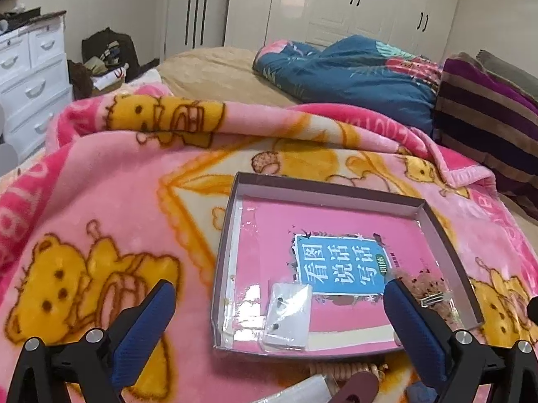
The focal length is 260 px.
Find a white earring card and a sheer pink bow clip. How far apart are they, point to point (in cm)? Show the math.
White earring card: at (289, 316), depth ≈ 22.3 cm
Sheer pink bow clip: at (430, 289), depth ≈ 24.6 cm
Offset across the image ≈ 16.4 cm
Depth offset = 24.6 − 22.3 = 2.3 cm
Distance = √(offset across the image² + depth offset²) = √(16.4² + 2.3²) = 16.6 cm
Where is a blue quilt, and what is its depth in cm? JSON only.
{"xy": [353, 73], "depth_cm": 58.9}
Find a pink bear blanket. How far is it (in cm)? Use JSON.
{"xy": [112, 206], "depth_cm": 28.7}
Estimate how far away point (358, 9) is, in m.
1.837
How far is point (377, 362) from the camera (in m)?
0.194
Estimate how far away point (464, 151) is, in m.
0.533
